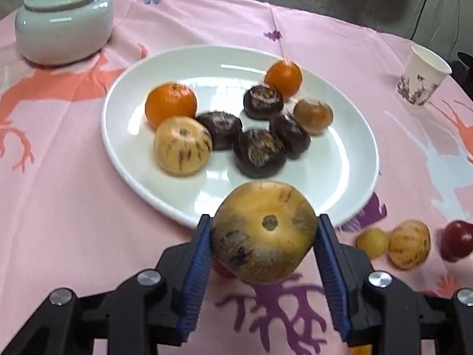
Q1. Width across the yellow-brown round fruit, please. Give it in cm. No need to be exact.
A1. 4

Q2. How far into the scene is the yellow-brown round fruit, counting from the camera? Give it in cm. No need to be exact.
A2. 10

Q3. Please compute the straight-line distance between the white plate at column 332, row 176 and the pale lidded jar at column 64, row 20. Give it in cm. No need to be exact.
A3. 33

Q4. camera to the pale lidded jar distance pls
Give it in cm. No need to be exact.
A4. 27

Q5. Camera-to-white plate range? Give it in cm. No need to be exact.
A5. 28

